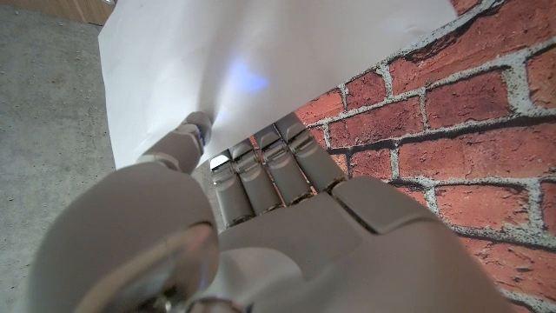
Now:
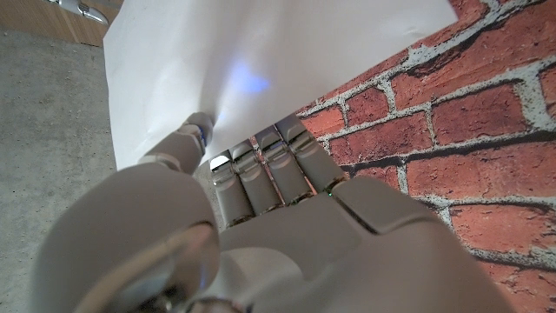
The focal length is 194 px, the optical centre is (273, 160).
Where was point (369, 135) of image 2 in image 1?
[366, 119]
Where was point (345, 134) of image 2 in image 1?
[344, 117]
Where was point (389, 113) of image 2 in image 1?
[386, 97]
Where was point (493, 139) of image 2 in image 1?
[478, 124]
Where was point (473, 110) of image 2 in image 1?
[463, 96]
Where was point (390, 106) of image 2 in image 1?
[387, 91]
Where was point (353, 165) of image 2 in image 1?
[350, 148]
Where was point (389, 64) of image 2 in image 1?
hidden
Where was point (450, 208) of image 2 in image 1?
[435, 188]
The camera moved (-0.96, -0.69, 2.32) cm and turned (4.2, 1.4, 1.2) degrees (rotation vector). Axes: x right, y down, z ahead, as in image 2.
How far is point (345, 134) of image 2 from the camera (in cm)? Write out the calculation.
Same point in image 1: (344, 117)
Lens distortion: small
Corrected for the turn = (344, 117) rotated by (-4.2, -1.4, -1.2) degrees = (337, 131)
Parallax in x = 337 - 345 = -8 px, too small to triangulate
Depth ≈ 41.7 cm
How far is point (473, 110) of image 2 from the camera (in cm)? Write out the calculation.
Same point in image 1: (463, 96)
Lens distortion: small
Corrected for the turn = (463, 96) rotated by (-4.2, -1.4, -1.2) degrees = (449, 109)
Parallax in x = 449 - 473 = -24 px
Pixels from centre = 449 - 273 = 176 px
Depth = (focal length · move right - pixels from centre · move ahead) / parallax = (194 · (-0.96) - 176 · 2.32) / (-24) = (-186.24 - 408.32) / (-24) = -594.56 / (-24) = 24.8 cm
